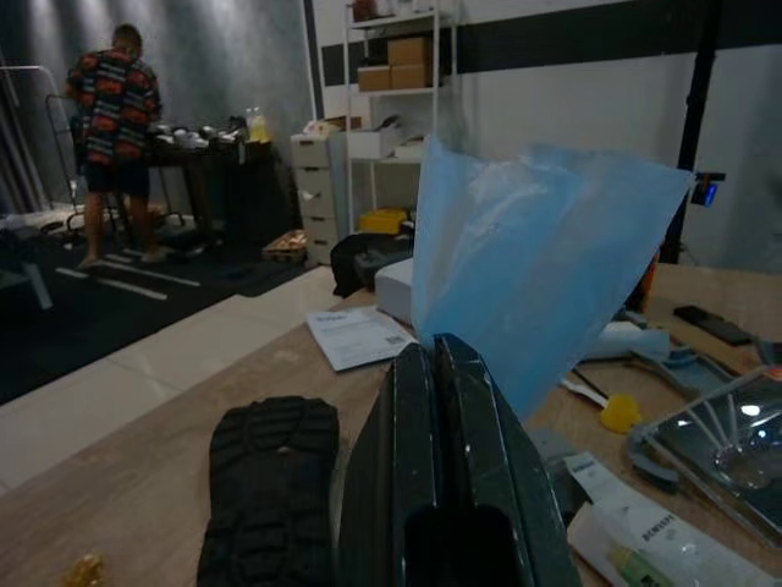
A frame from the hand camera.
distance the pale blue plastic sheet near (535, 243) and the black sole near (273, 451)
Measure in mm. 289 millimeters.
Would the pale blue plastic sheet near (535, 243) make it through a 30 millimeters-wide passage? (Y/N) N.
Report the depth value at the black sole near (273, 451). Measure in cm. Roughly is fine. 35 centimeters.
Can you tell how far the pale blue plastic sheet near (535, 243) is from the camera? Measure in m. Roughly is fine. 0.12 meters.
